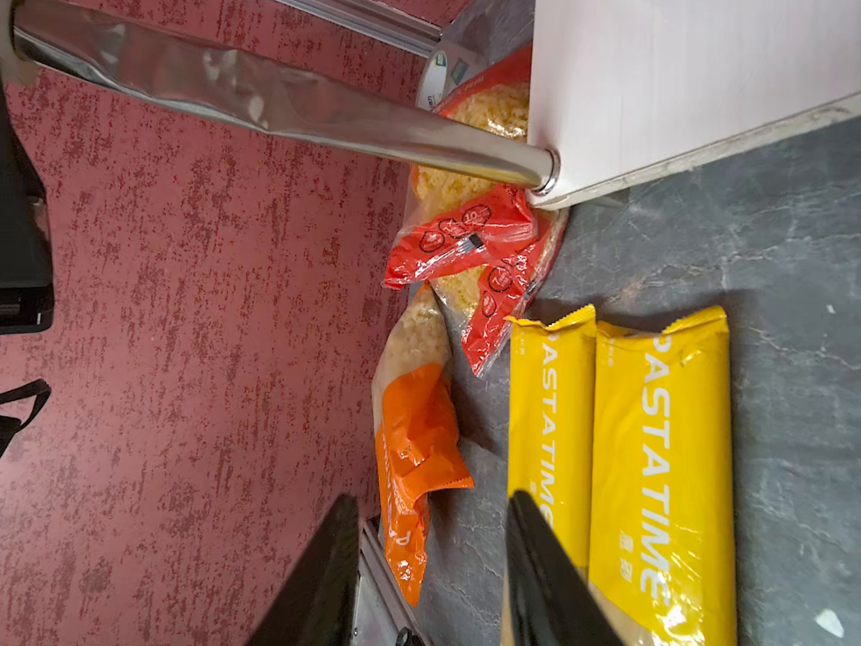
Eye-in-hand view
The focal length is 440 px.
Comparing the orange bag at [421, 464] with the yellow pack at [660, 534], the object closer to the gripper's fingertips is the yellow pack.
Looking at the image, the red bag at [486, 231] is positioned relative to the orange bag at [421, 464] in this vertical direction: up.
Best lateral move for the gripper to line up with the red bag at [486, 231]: right.
